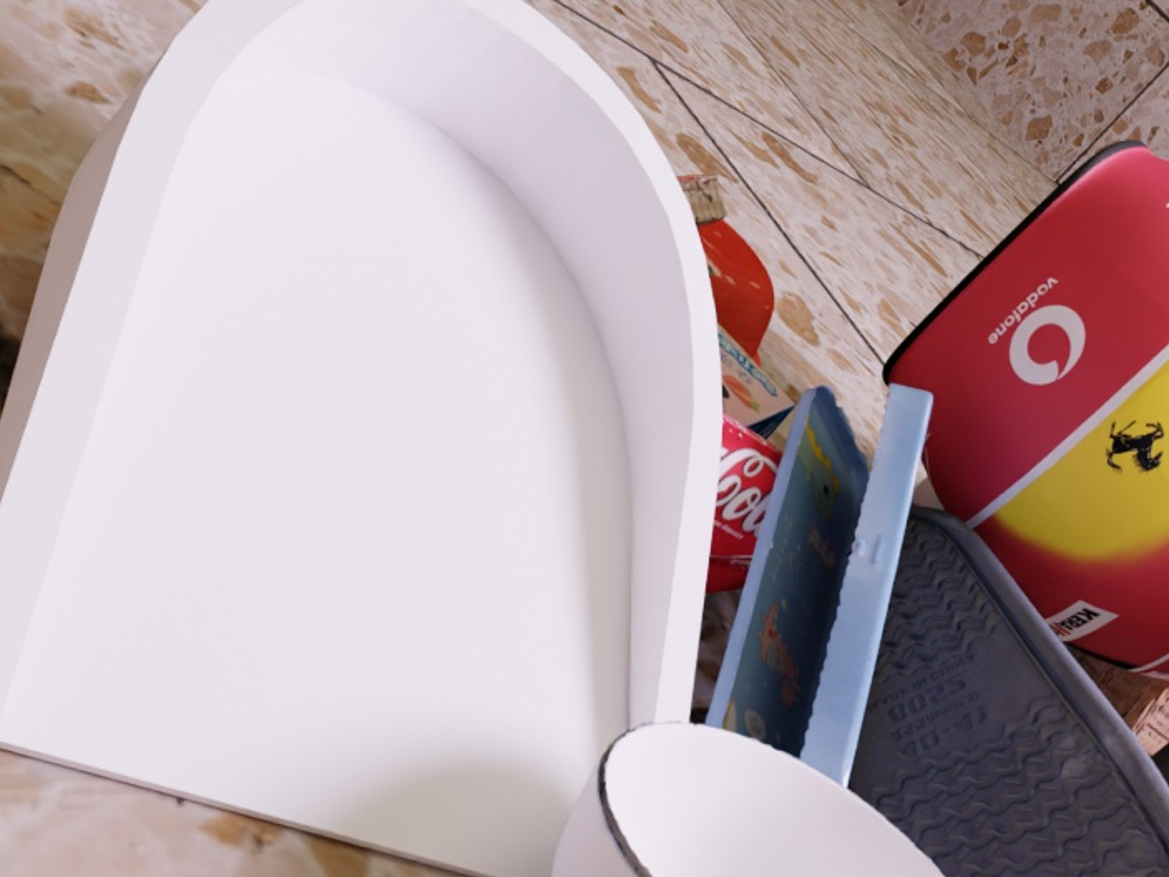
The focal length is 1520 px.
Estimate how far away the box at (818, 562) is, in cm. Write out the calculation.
Edges: (902, 386), (808, 766)
Actual span ≈ 13.7 cm
Apparent span = √((902 - 808)² + (766 - 386)²) = 391 px
Depth = focal length × actual span / apparent span = 1520 × 13.7 / 391 = 53.3 cm
